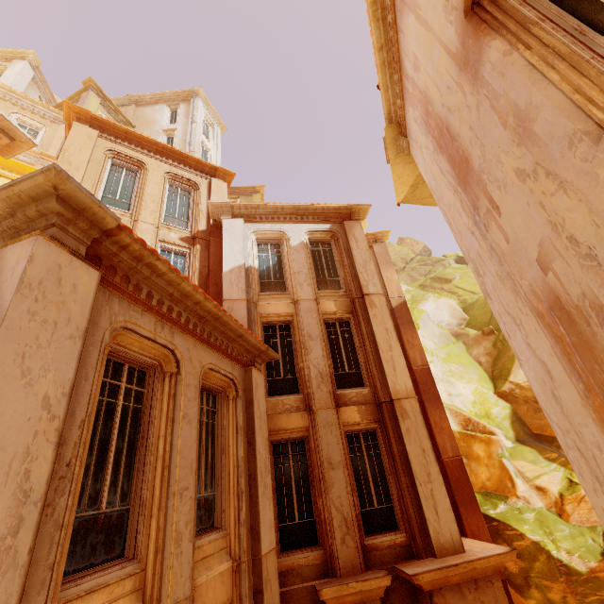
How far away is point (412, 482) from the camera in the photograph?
8406 mm

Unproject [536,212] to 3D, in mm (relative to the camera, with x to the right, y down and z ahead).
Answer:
(3391, -1290, 4367)

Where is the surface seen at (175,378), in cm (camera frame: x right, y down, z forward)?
(-223, 135, 531)

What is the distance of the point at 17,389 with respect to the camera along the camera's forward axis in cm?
271

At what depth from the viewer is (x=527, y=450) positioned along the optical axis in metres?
15.4

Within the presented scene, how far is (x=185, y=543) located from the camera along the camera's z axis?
444cm

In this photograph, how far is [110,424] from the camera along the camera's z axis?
427 centimetres

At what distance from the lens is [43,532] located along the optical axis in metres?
2.81

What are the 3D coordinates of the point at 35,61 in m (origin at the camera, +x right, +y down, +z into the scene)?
(-18.84, -16.97, 21.34)

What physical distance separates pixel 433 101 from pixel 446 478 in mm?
13056

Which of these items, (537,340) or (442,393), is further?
(442,393)

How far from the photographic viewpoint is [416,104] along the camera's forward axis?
8.38 metres

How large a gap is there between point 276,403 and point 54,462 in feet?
22.3

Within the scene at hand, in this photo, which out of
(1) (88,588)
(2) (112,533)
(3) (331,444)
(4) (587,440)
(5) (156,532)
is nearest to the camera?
(1) (88,588)

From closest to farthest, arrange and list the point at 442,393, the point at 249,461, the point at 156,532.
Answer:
the point at 156,532
the point at 249,461
the point at 442,393

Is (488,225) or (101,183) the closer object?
(488,225)

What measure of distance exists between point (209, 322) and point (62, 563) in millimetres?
4012

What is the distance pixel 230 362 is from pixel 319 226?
311 inches

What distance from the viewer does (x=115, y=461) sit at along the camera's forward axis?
420 cm

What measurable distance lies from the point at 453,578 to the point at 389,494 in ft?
6.89

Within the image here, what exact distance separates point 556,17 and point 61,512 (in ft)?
24.9

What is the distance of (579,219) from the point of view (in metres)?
3.54
